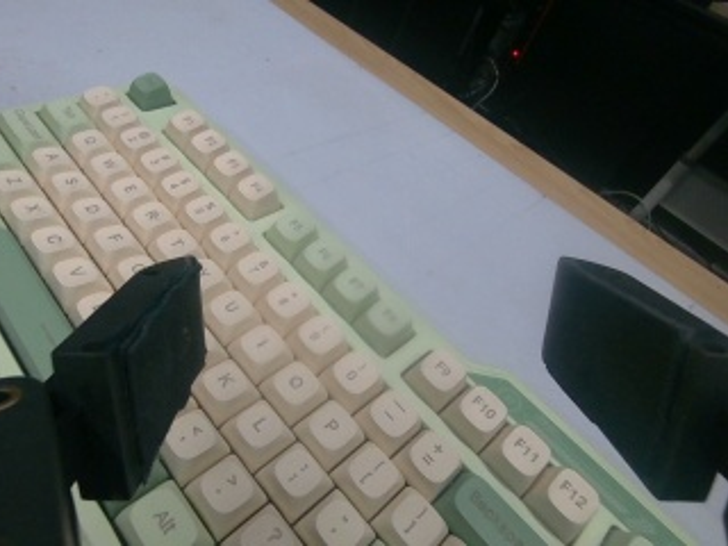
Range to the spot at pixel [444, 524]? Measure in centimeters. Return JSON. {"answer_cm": 15.0}
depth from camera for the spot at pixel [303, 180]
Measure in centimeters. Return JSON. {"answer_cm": 29.9}
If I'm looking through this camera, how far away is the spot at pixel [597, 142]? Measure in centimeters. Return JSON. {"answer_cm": 154.3}
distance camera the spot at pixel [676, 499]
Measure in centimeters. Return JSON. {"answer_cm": 7.5}
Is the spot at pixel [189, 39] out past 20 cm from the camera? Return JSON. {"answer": true}
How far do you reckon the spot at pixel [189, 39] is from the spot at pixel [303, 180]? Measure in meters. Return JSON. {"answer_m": 0.183}
